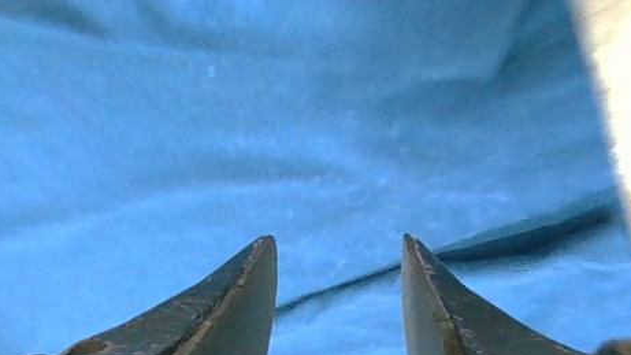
Q1. Give me the side offset to the navy cloth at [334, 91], measured from the fingertips. Measure in mm. Leave out the unit. Positive means right.
A1. -2

Q2. What's the forward offset of the navy cloth from the fingertips along the tool axis? Measure in mm. Leave out the unit.
A2. 52

